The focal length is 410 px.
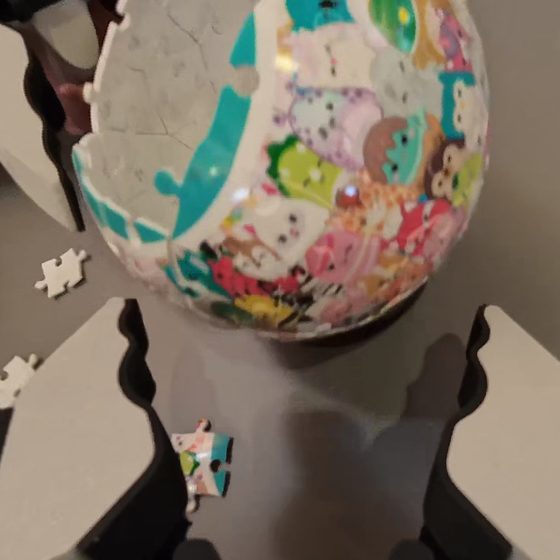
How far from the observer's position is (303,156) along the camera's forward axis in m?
0.08

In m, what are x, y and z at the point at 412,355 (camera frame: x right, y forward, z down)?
(0.056, 0.165, 0.033)

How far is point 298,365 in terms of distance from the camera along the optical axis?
18.2 centimetres

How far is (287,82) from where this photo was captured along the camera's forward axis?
0.264 feet

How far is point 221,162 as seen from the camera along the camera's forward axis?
0.277ft

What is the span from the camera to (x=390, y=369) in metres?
0.17

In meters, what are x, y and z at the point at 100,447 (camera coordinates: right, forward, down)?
(-0.032, 0.073, 0.031)

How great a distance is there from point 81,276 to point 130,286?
0.04m

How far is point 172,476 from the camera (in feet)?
0.24

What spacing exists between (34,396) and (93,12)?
0.709ft

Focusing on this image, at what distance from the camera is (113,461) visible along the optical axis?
7.0cm

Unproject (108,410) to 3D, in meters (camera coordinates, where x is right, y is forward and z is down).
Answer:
(-0.033, 0.082, 0.027)

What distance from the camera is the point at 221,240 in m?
0.09

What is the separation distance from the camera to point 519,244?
6.79 inches
